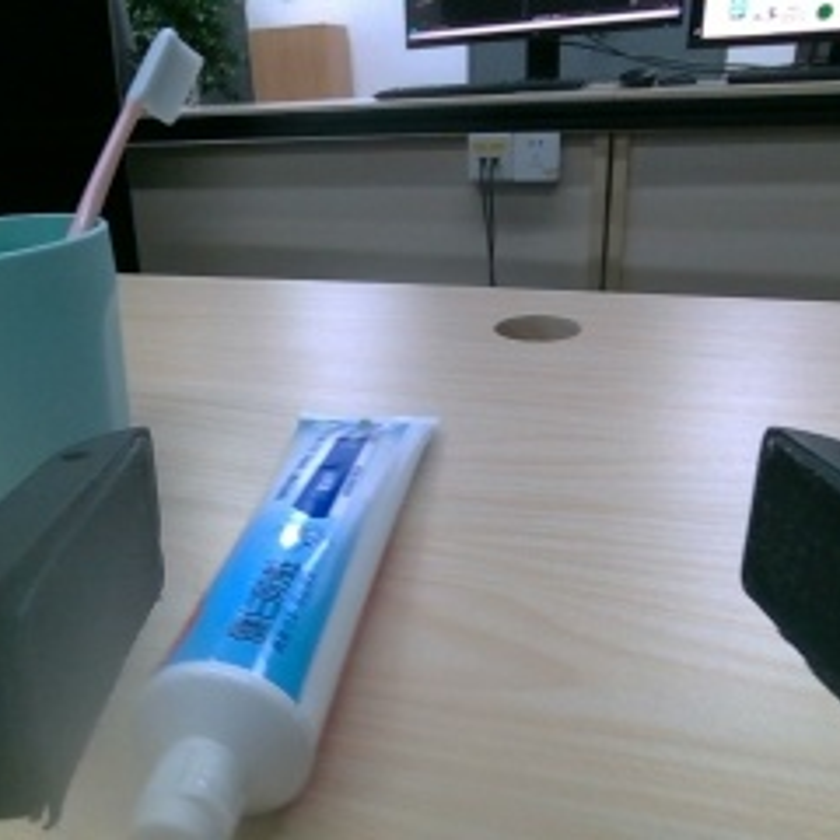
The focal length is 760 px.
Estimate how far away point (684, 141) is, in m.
1.315
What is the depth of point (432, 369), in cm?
39.0
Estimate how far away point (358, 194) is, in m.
1.517
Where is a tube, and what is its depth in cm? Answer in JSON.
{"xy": [236, 694], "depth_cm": 14.3}
